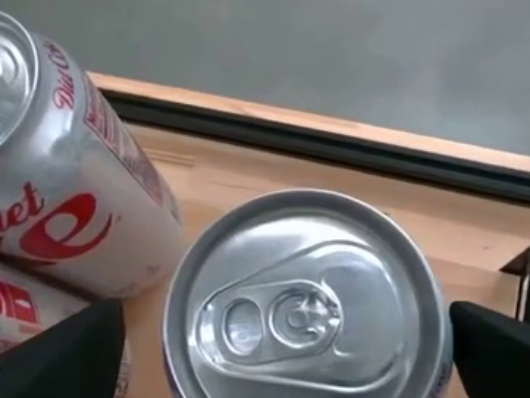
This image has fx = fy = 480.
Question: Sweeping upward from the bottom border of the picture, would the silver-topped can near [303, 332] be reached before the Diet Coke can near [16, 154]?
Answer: yes

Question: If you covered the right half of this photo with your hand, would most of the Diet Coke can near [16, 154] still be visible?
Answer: yes

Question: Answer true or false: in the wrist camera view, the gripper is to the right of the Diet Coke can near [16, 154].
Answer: true

